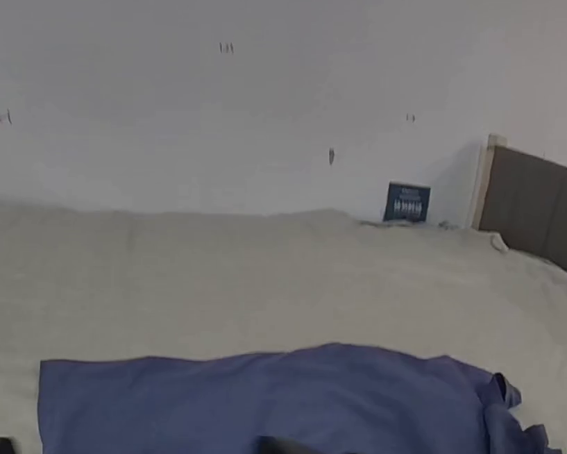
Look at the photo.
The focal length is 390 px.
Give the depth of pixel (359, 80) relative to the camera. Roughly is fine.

Pixel (359, 80) is at a depth of 48 inches.

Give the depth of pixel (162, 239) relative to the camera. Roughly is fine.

Pixel (162, 239) is at a depth of 35 inches.

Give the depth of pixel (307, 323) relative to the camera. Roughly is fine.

Pixel (307, 323) is at a depth of 24 inches.

